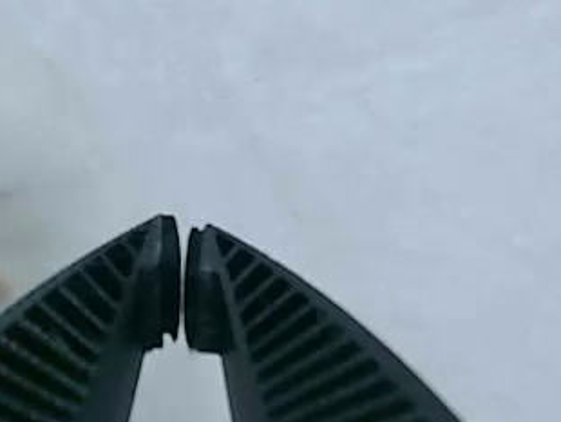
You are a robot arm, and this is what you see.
[request] Quick one: depth of the point at <257, 408>? Answer in cm.
[reply] 9.8 cm
[request] Depth of the point at <473, 89> from the viewer? Answer in cm.
[reply] 19.7 cm
[request] I'd like the distance from the camera to the point at <435, 49>. Answer in cm.
[reply] 19.6 cm
[request] How much distance lies between the point at <257, 408> and the point at <435, 49>, point to point? Answer in cm.
[reply] 12.2 cm
[request] Find the distance between the point at <297, 47> and the point at <473, 368>. Answer in cm.
[reply] 8.6 cm
[request] how far away is the point at <473, 368> from the camera in this shot
Answer in cm.
[reply] 20.3 cm
